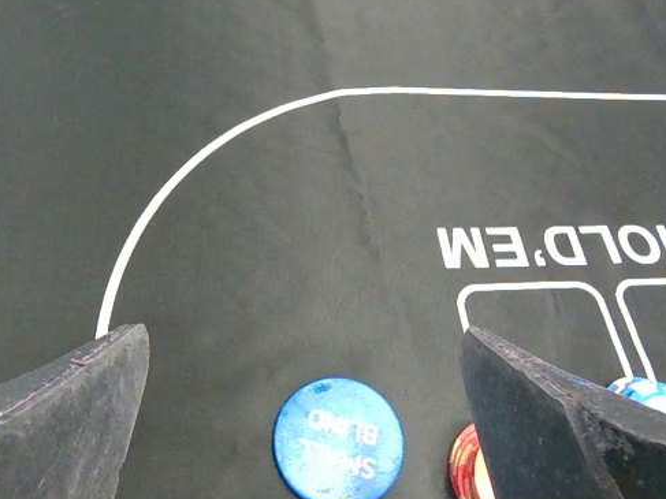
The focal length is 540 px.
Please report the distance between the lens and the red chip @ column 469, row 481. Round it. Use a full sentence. The camera sees the red chip @ column 469, row 481 at a depth of 0.18 meters.
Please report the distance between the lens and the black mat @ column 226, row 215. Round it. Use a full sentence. The camera sees the black mat @ column 226, row 215 at a depth of 0.25 meters.
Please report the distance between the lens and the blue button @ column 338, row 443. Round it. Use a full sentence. The camera sees the blue button @ column 338, row 443 at a depth of 0.20 meters.
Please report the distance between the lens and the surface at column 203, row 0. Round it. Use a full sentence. The camera sees the surface at column 203, row 0 at a depth of 0.33 meters.
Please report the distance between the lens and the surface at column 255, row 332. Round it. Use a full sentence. The camera sees the surface at column 255, row 332 at a depth of 0.22 meters.
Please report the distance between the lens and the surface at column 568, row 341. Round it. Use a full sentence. The camera sees the surface at column 568, row 341 at a depth of 0.24 meters.
